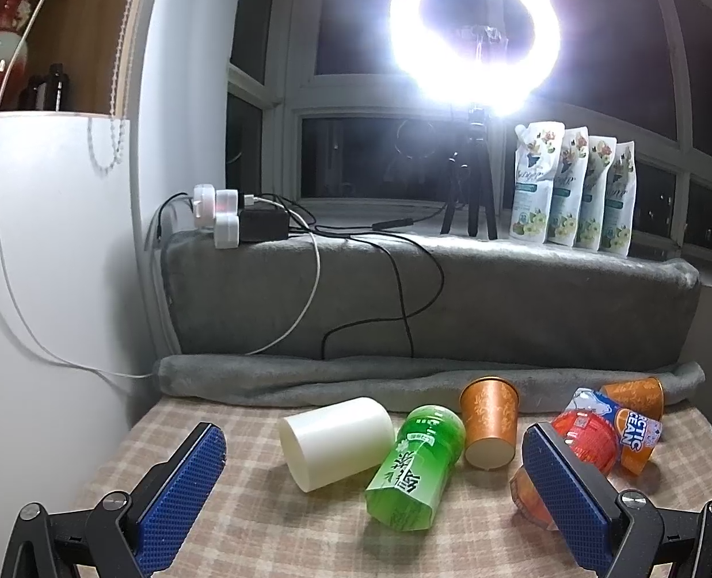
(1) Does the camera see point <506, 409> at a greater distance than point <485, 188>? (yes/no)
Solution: no
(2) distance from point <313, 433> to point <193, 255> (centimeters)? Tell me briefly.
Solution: Around 29.2 cm.
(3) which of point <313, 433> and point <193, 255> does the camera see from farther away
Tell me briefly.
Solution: Point <193, 255> is further.
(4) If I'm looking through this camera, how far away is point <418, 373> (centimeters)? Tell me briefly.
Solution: Close to 42.6 cm.
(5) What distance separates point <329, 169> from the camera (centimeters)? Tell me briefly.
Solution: It's about 115.6 cm away.
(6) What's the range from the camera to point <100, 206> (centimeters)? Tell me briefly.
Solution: The depth is 35.9 cm.
